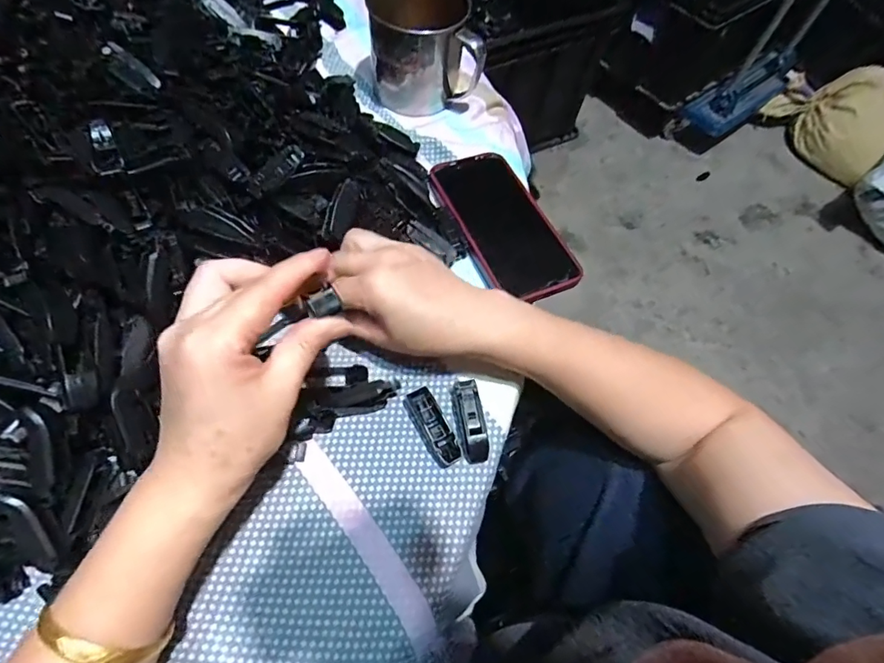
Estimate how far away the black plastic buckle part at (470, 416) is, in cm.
33.0
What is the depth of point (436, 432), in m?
0.32
